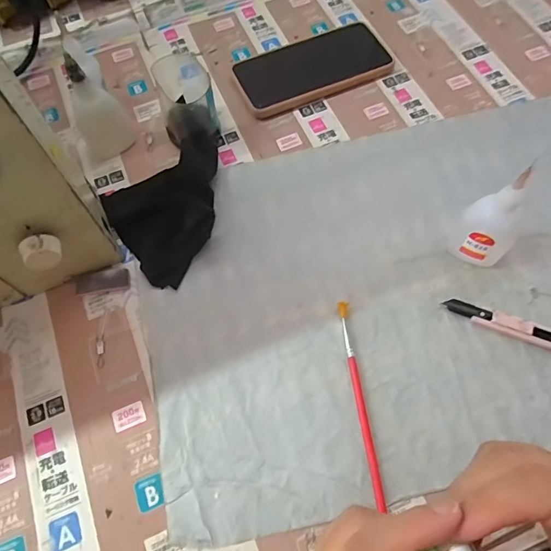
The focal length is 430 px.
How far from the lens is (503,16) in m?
0.478

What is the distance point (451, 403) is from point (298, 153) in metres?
0.257

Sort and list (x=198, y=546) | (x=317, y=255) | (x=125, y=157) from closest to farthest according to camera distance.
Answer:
(x=198, y=546), (x=317, y=255), (x=125, y=157)

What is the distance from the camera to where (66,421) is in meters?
0.321

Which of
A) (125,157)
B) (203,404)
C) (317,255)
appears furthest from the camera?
(125,157)

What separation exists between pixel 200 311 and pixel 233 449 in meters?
0.110

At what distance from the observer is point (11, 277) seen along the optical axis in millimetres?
329

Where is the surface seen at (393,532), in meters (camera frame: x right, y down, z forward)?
(0.043, 0.094, 0.159)

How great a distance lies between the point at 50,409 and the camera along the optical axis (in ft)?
1.064

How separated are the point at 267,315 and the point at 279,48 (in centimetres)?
31.5

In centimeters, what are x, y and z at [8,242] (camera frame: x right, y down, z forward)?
(-18.6, -2.3, 30.0)

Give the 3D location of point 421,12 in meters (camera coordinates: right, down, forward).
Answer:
(0.166, -0.299, 0.490)

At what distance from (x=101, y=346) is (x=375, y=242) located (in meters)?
0.243

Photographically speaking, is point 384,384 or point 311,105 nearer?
point 384,384

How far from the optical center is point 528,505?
0.506 ft

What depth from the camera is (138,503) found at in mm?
295

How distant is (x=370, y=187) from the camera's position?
39.5 centimetres

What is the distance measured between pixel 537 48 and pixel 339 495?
0.486 meters

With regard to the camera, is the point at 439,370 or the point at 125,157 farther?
the point at 125,157

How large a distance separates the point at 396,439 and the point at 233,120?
33.0 cm

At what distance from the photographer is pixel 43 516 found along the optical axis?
29.3 cm

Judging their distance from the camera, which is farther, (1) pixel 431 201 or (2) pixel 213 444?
(1) pixel 431 201

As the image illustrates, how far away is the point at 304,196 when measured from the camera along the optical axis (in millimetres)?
392
